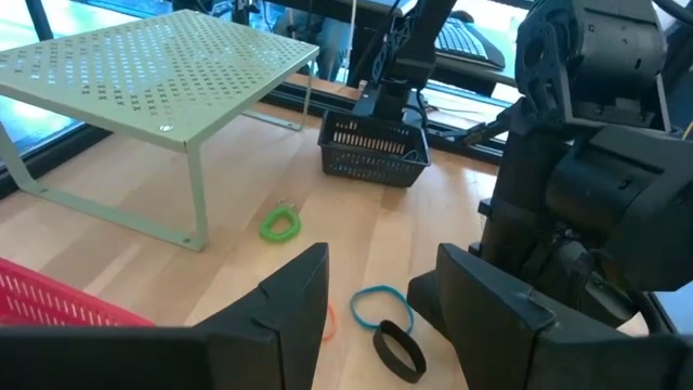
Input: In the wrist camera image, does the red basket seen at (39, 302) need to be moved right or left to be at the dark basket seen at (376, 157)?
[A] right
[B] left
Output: [A] right
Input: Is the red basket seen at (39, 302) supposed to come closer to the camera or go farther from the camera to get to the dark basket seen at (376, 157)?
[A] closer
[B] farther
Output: [B] farther
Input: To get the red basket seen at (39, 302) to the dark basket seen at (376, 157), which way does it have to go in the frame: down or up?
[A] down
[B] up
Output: [B] up
